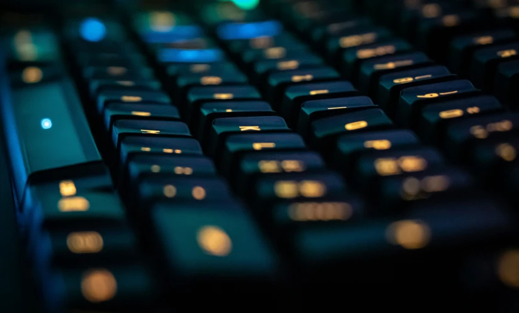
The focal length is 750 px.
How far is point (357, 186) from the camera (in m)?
0.123
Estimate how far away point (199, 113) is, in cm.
14.6
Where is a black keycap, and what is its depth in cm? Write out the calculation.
Position in the image: (394, 240)
Opposite edges: (296, 251), (507, 215)
Size in the image = √((507 - 296)² + (251 - 215)²) = 214 px
Actual size ≈ 3.1 cm
Distance from the camera = focal length · actual size / size in the image = 750 · 3.1 / 214 = 10.9 cm
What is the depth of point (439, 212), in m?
0.112
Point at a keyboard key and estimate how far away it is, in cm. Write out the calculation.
Position in the image: (214, 253)
Opposite edges: (152, 220), (271, 282)
Size in the image = √((271 - 152)² + (282 - 220)²) = 134 px
Actual size ≈ 1.9 cm
Distance from the camera = focal length · actual size / size in the image = 750 · 1.9 / 134 = 10.6 cm
